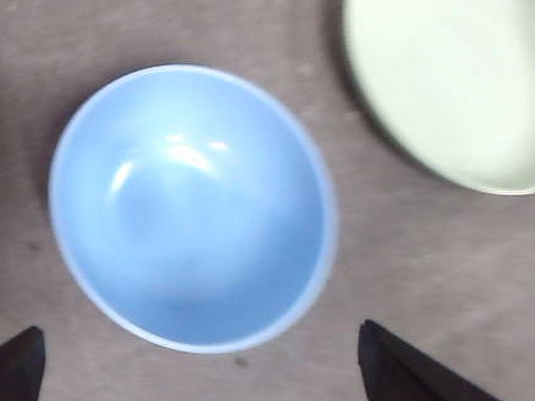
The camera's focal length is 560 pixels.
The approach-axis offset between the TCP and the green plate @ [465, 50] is 31 cm.
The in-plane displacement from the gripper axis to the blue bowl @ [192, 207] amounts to 1 cm to the left and 4 cm down.
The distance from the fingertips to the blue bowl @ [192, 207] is 18 cm.
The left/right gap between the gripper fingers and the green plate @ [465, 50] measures 19 cm to the right.
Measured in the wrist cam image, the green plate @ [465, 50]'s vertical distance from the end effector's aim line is 3 cm up.
